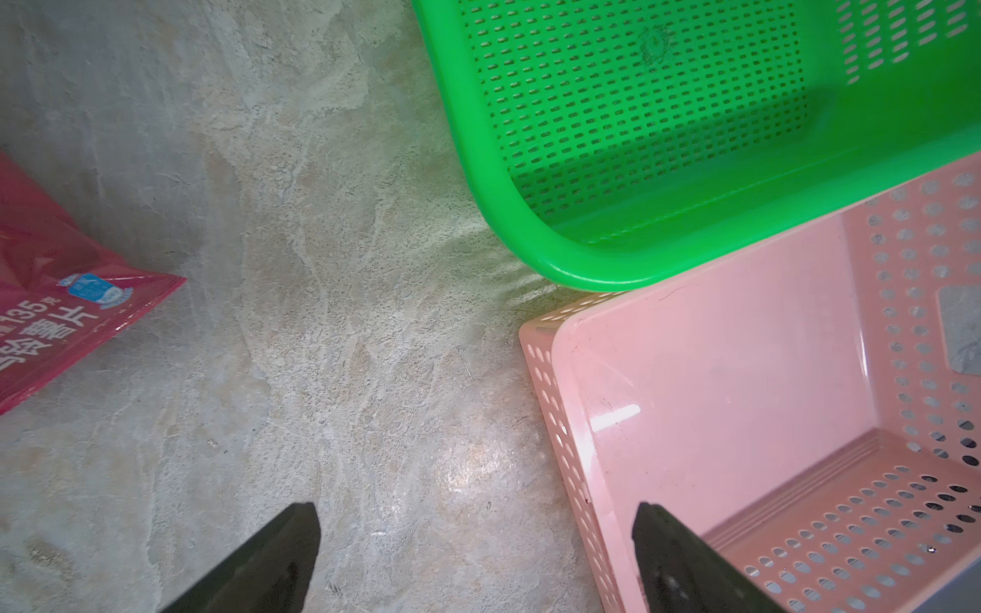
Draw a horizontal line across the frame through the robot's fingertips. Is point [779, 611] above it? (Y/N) N.
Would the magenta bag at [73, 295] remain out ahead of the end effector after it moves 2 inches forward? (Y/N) Y.
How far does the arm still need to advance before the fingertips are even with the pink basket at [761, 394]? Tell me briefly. 6.4 inches or so.
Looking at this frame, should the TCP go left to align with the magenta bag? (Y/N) Y.
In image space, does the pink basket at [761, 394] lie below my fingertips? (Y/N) N.
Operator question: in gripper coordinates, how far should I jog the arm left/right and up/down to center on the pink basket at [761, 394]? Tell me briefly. Go 9.2 inches to the right and 3.6 inches down.
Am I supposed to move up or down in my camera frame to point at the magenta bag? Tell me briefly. That's a move up.
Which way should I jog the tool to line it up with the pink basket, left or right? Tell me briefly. Right for the pink basket.
